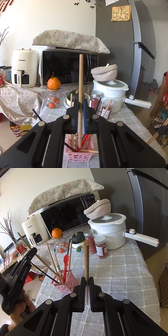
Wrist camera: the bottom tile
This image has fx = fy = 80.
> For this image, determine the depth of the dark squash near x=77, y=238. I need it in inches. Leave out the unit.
20.7
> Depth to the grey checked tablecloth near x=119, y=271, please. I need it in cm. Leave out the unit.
34.3
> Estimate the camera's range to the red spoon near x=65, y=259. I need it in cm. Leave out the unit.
28.8
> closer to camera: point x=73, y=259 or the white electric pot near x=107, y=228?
white electric pot near x=107, y=228
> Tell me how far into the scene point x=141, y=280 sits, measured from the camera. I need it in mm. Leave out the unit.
261
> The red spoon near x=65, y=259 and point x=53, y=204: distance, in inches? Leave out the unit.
18.6
